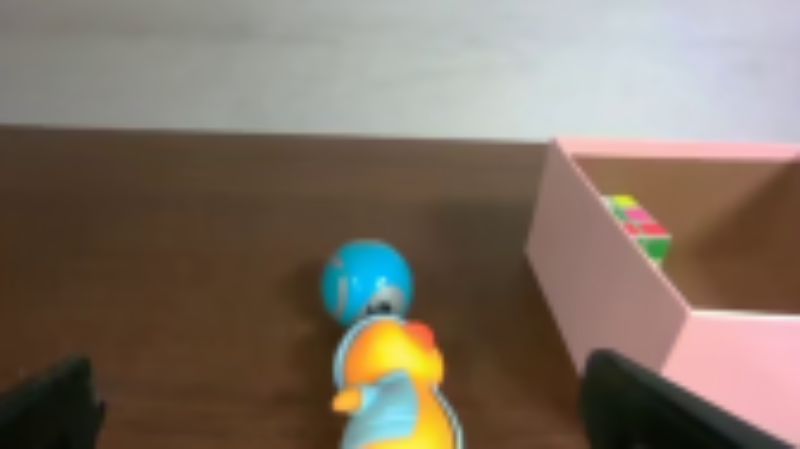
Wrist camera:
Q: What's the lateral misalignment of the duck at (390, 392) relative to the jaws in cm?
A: Right: 2.3 centimeters
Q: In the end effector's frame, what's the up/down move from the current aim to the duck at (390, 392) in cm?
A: Down: 11.5 centimeters
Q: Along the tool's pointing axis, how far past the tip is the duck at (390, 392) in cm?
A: ~10.4 centimeters
